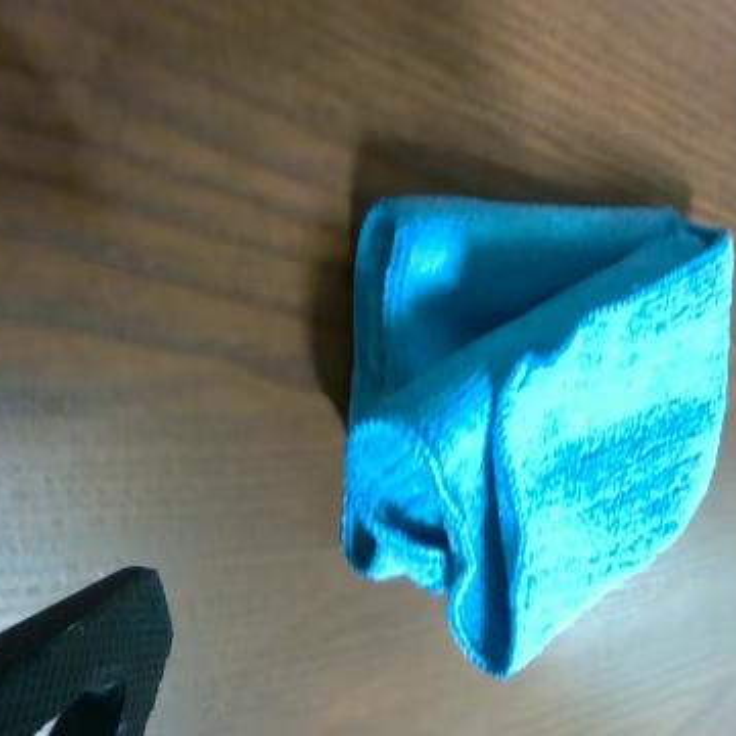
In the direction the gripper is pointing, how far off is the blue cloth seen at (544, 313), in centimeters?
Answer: 9.3
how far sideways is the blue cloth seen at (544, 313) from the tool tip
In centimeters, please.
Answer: 2.2 to the right
